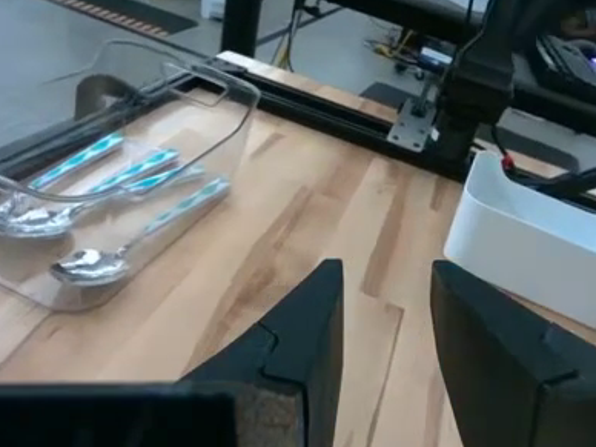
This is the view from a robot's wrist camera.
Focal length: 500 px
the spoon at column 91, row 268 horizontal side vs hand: left
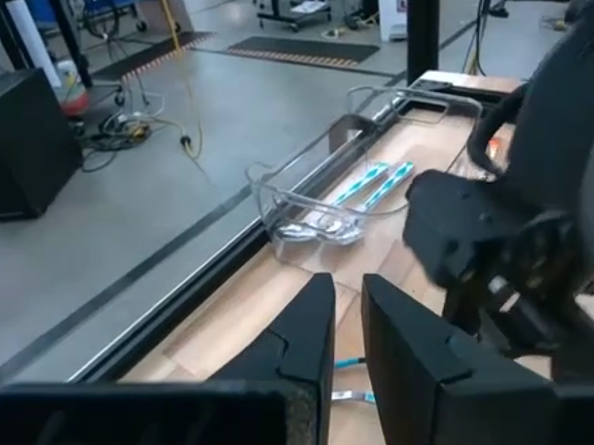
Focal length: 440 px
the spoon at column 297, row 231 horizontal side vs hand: left
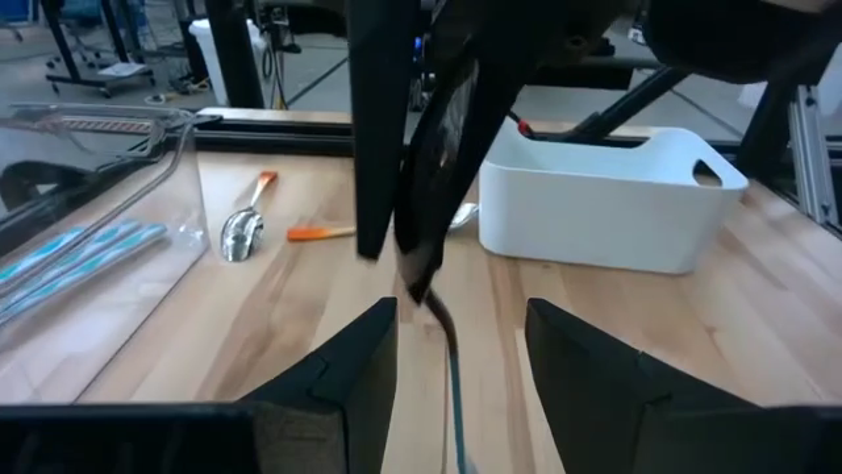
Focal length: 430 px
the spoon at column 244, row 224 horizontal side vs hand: left
